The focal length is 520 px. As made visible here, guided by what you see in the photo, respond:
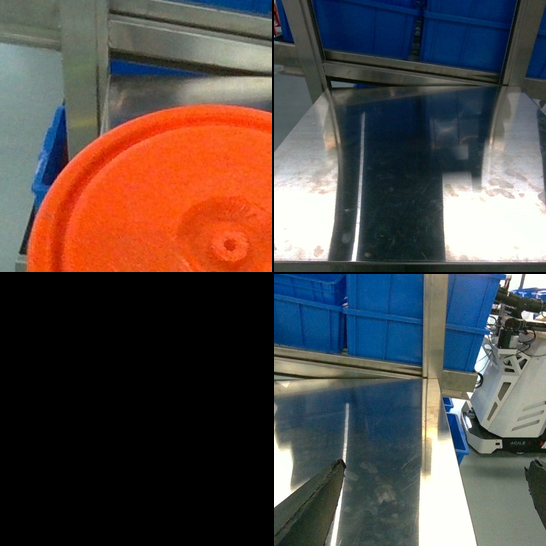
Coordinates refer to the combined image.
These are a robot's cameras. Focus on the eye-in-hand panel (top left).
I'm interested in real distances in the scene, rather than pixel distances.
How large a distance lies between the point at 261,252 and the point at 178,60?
69.3cm

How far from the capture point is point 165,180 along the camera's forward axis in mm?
68

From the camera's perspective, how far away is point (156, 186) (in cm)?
6.8

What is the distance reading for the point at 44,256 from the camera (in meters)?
0.066

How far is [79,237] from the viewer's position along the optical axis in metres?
0.066

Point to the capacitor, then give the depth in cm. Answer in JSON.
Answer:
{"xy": [233, 267], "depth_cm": 6.5}

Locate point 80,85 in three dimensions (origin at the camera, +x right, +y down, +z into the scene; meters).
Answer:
(-0.080, -0.072, 0.744)

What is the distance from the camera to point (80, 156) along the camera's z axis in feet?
0.231

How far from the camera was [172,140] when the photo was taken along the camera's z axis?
0.231ft

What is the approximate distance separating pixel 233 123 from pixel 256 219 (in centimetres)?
1.4

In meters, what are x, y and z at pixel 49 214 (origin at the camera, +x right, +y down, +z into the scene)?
(-0.011, 0.010, 0.067)

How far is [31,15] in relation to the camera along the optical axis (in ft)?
2.422

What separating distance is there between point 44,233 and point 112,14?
701 mm

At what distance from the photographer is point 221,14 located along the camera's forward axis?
0.749m
